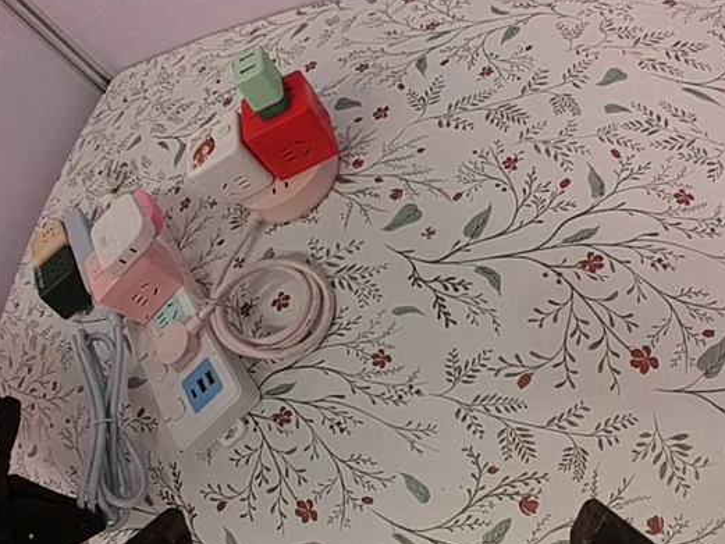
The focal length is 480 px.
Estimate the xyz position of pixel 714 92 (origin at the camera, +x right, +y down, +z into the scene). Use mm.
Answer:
(297, -157, 307)

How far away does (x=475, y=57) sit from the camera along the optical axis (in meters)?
0.42

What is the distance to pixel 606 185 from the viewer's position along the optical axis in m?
0.32

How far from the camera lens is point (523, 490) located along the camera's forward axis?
0.846 feet

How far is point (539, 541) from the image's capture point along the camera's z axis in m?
0.24

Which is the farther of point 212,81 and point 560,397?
point 212,81

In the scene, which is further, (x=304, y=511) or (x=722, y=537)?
(x=304, y=511)

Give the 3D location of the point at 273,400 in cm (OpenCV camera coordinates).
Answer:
(-6.9, 9.8, 35.4)

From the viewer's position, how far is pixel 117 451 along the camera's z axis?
36.7 centimetres

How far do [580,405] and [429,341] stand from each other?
0.11m

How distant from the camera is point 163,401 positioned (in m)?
0.36

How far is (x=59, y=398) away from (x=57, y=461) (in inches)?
2.95

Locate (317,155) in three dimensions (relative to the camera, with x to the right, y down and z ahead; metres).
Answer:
(-0.037, -0.097, 0.387)

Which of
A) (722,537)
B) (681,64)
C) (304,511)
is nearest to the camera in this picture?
(722,537)

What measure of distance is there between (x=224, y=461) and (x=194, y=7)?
0.64 m

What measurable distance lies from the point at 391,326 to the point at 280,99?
19.0cm

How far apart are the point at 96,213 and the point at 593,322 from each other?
610 millimetres

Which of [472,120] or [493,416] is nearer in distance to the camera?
[493,416]

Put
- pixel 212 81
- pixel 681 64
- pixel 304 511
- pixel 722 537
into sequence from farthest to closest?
pixel 212 81 > pixel 681 64 > pixel 304 511 > pixel 722 537

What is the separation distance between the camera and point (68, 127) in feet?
2.49

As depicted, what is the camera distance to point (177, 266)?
15.88 inches

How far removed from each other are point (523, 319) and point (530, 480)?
0.348ft

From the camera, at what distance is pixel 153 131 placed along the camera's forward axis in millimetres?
608
